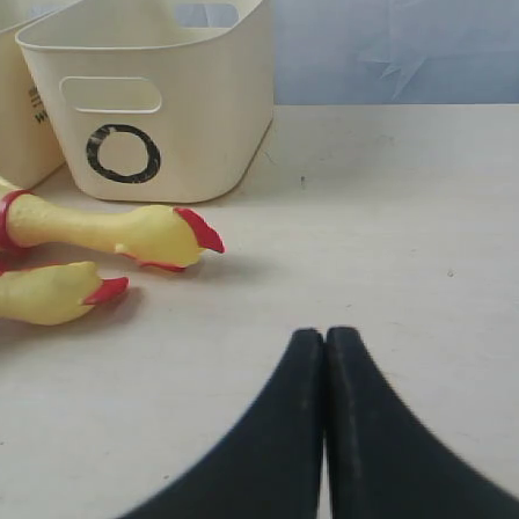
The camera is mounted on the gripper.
How far does the TCP still need to travel forward to reach the level of the rubber chicken at (6, 218) (inches)?

Estimated 11.3 inches.

In this picture, the rubber chicken at (6, 218) is left of the gripper or right?

My answer: left.

